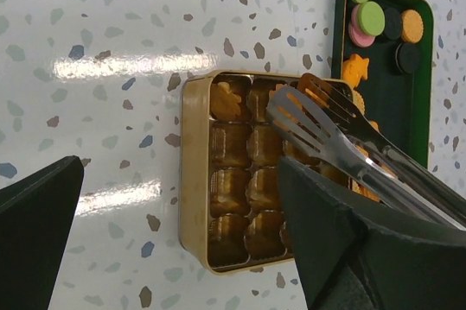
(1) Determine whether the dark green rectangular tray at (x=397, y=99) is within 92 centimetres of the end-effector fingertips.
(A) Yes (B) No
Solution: A
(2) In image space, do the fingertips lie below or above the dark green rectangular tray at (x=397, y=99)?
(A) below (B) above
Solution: A
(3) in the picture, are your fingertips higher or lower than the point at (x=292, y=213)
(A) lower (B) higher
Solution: B
